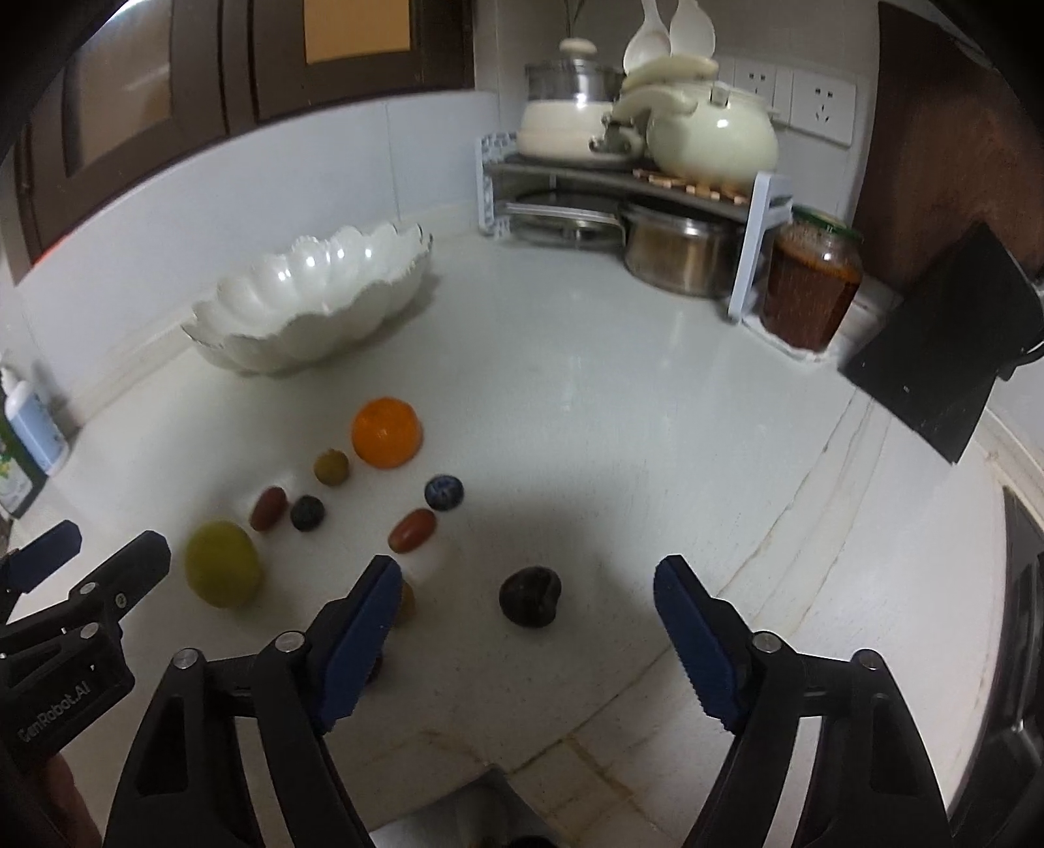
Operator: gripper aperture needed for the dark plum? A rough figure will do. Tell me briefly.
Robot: The true width of the dark plum is 3 cm.
